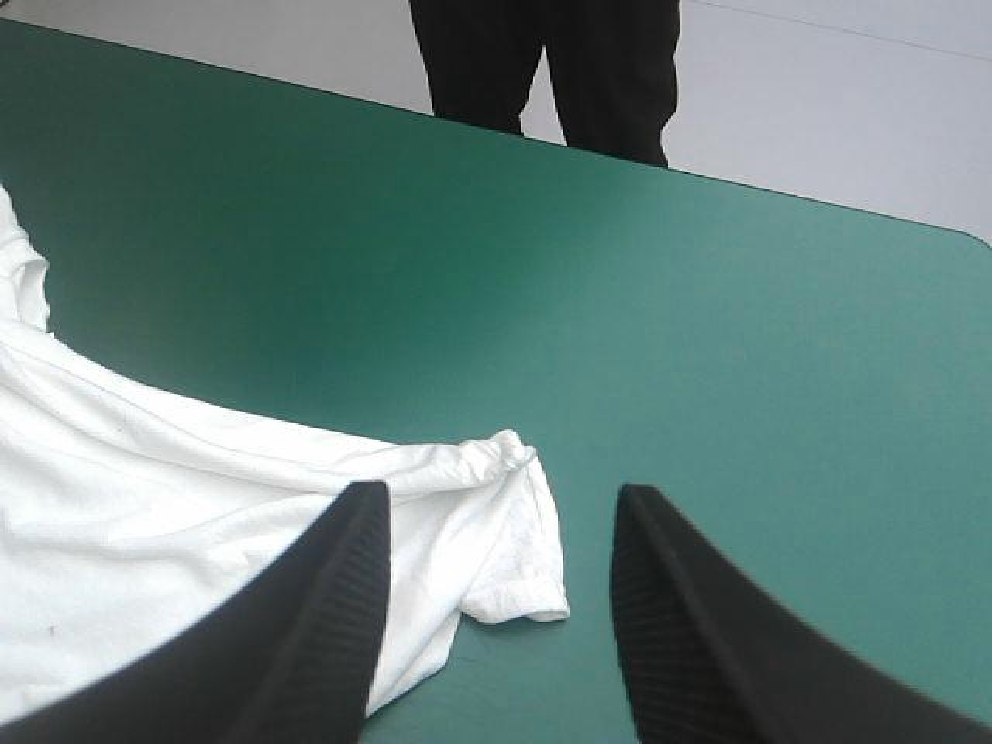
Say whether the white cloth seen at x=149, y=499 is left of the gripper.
Yep.
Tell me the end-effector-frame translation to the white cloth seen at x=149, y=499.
Left by 215 mm; down by 190 mm; forward by 306 mm.
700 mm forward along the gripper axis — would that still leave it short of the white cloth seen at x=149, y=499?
Nope.
